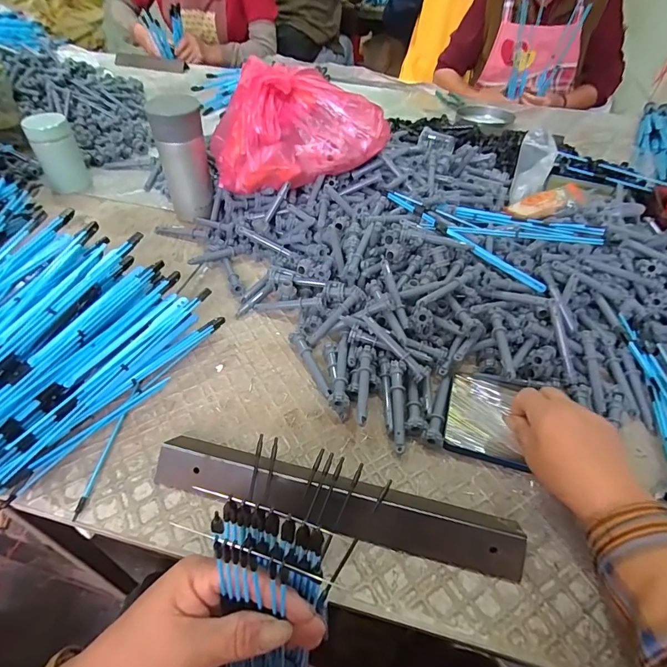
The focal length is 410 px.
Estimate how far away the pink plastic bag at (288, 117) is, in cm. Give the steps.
Endpoints: (211, 136), (389, 136)
Actual size ≈ 26.2 cm
Size in pixels = 389 − 211 = 178 px
Distance from the camera = focal length × actual size ÷ size in pixels = 410 × 26.2 ÷ 178 = 60.3 cm
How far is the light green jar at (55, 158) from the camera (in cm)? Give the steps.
Endpoints: (38, 113), (78, 193)
Actual size ≈ 15.1 cm
Size in pixels = √((78 − 38)² + (193 − 113)²) = 89 px
Distance from the camera = focal length × actual size ÷ size in pixels = 410 × 15.1 ÷ 89 = 69.6 cm
